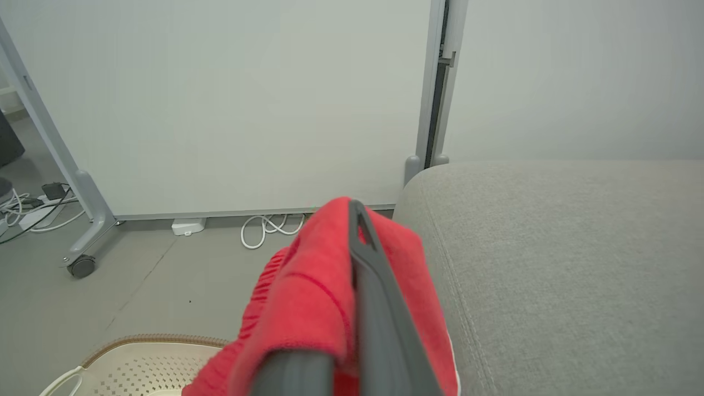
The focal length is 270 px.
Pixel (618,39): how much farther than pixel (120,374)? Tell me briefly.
17 centimeters farther.
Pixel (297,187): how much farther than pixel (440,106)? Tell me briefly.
11 centimeters farther.
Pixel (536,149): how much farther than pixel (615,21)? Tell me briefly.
18 centimeters farther.
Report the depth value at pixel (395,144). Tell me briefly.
About 73 centimeters.
